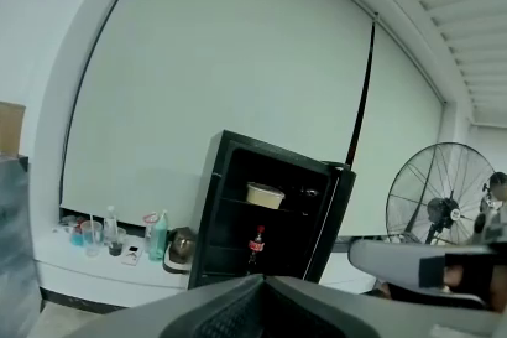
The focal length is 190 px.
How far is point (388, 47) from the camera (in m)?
1.32
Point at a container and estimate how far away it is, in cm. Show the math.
Pixel: (261, 196)
Opposite edges: (248, 192), (282, 200)
Size in pixels = sqrt((282 - 248)**2 + (200 - 192)**2) = 35 px
Real size ~ 10.3 cm
Depth = focal length * real size / size in pixels = 190 * 10.3 / 35 = 55.9 cm
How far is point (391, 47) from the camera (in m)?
1.34
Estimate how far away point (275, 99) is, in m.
1.04
